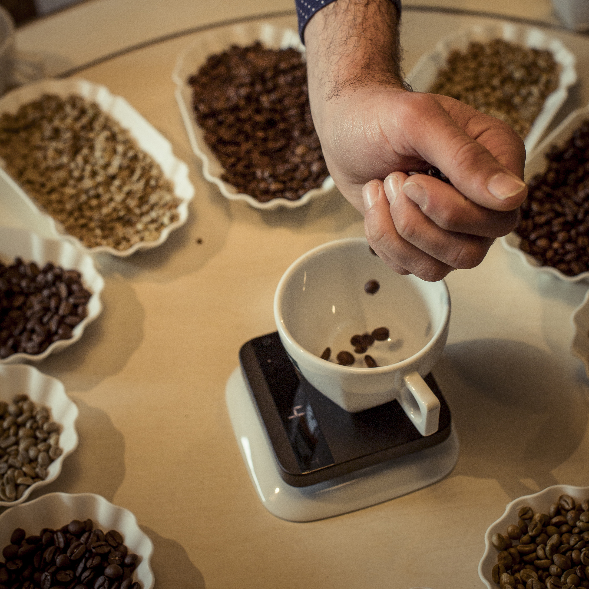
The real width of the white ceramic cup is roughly 9 cm.
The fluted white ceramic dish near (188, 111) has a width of 12 cm.
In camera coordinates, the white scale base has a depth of 49 cm.
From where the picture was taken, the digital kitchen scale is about 48 cm away.
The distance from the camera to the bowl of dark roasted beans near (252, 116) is 67 cm.
